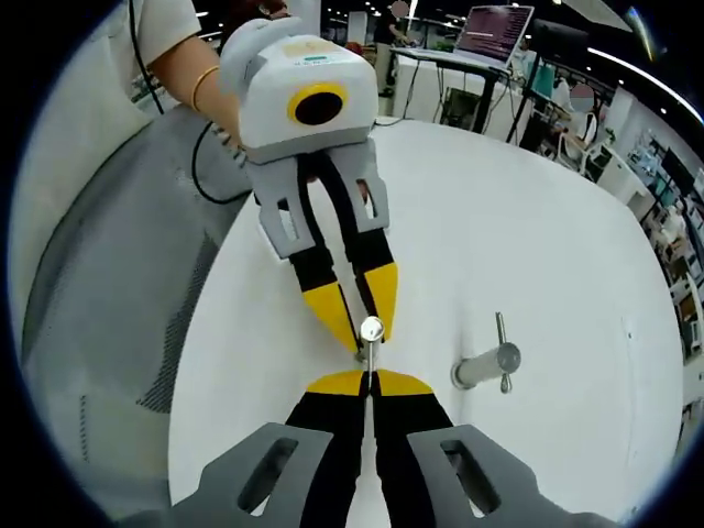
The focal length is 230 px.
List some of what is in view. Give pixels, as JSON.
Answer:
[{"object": "thin cotter pin", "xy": [371, 353]}]

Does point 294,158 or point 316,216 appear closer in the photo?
point 294,158

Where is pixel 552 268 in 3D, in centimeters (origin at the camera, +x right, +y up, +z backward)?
(24.0, -0.1, -22.6)

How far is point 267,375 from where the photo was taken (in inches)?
6.16

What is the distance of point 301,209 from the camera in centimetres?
12.6

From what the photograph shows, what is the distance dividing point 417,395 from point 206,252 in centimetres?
28.7

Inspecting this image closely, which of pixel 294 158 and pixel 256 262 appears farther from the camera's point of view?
pixel 256 262

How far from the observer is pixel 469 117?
1.618m

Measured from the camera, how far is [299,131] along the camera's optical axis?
10.1 cm

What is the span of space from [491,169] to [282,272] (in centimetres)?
36.9

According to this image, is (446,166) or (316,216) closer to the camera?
(316,216)

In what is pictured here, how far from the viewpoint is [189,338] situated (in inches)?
6.45

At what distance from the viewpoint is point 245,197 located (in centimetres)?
27.6

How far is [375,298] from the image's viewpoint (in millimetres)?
134

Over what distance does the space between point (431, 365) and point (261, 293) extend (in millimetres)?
158

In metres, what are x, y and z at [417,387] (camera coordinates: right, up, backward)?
(0.022, -0.050, -0.087)

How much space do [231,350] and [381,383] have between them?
0.136 m

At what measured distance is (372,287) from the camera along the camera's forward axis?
13.4 centimetres
